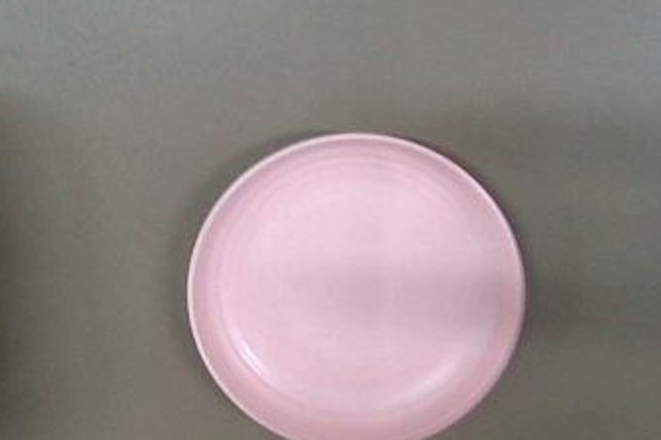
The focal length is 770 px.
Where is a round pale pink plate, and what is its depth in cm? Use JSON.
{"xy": [359, 279], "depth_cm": 47.9}
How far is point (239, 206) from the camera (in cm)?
45.9
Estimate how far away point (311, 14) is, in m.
0.437
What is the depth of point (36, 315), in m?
0.493
